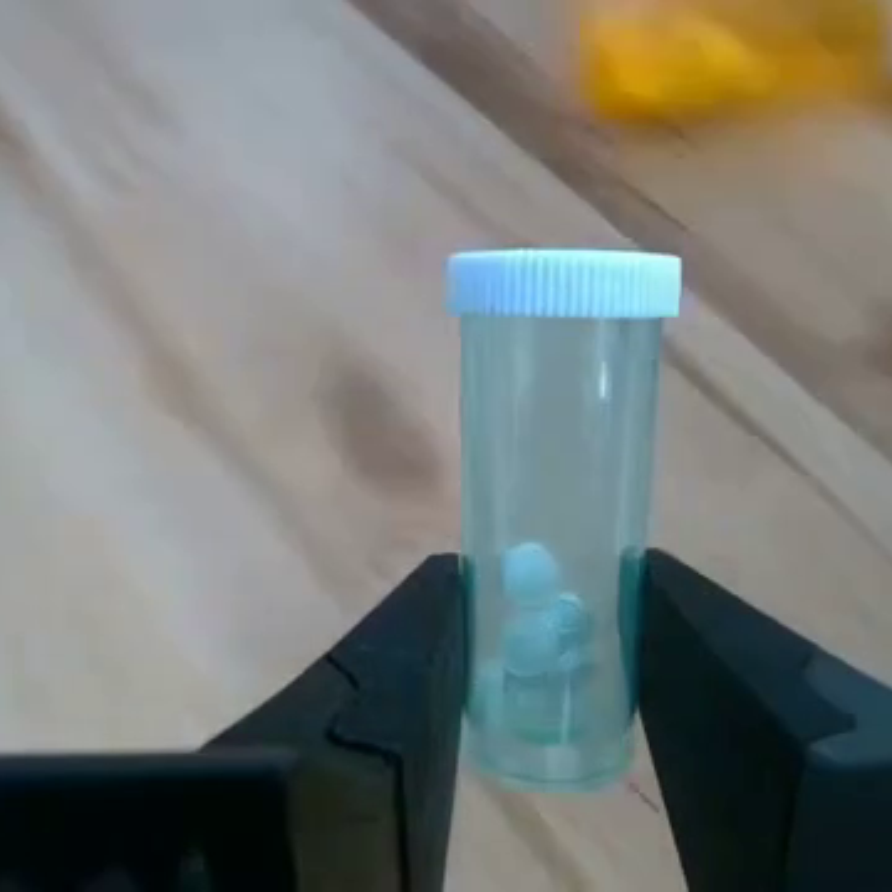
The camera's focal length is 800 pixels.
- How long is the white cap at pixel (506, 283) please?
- 2.6 centimeters
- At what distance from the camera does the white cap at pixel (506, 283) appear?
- 8.7 centimeters
